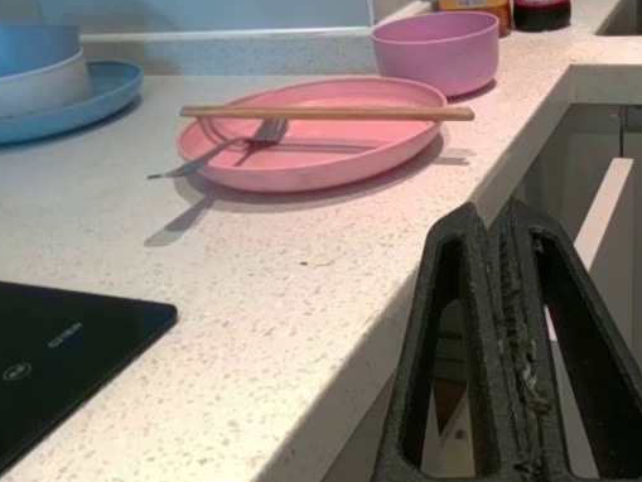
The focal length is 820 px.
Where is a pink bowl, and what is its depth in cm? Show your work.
Pixel: (434, 47)
Edge pixels: (375, 54), (497, 54)
Span in the image = 497 - 375 = 122 px
Actual span ≈ 10.8 cm
Distance = focal length · actual span / span in the image = 820 · 10.8 / 122 = 72.6 cm
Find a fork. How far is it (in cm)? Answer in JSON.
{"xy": [271, 129], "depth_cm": 66.2}
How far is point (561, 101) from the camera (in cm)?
75.8
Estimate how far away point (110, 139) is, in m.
0.708
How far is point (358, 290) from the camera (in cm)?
43.4
